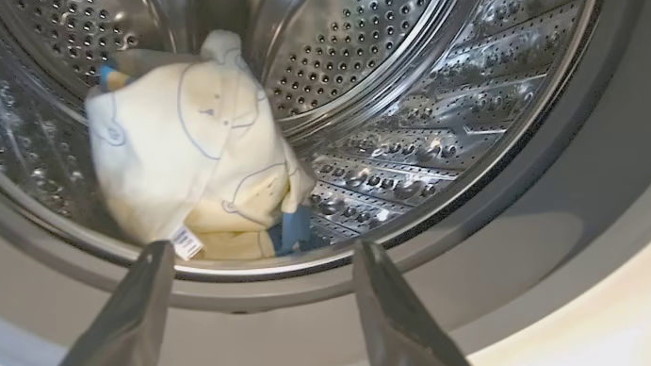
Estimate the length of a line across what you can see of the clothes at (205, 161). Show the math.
Actual size ≈ 12.9 cm
Endpoints: (109, 210), (278, 126)
Apparent size = sqrt((278 - 109)^2 + (210 - 126)^2) = 189 px
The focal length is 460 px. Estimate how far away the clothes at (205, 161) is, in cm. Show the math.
Depth = focal length * actual size / apparent size = 460 * 12.9 / 189 = 31.4 cm
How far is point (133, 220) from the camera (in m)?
0.310
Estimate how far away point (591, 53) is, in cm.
19.6
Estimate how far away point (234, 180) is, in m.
0.317
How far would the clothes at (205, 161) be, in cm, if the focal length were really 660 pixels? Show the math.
Depth = focal length * actual size / apparent size = 660 * 12.9 / 189 = 45.0 cm
